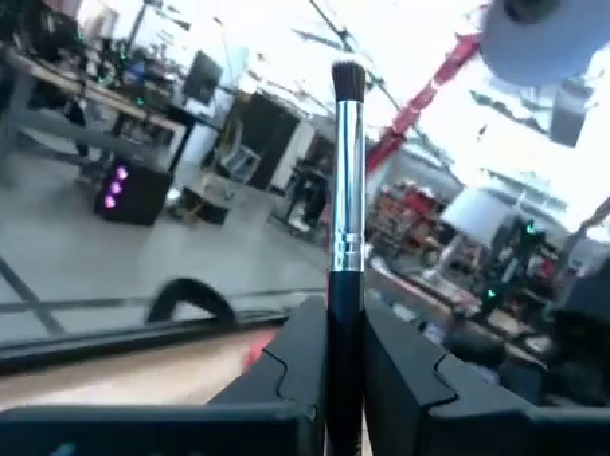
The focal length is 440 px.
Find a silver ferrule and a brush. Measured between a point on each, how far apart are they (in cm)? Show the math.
Silver ferrule: pixel (348, 193), depth ~ 9.7 cm
Brush: pixel (345, 294), depth ~ 9.4 cm
Difference in the image plane ~ 2.2 cm
Depth difference = 9.7 - 9.4 = 0.3 cm
Total distance = sqrt(difference in the image plane**2 + depth difference**2) = sqrt(2.2**2 + 0.3**2) = 2.2 cm
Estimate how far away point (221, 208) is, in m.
4.441
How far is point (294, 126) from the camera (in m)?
5.279
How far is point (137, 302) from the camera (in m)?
2.308
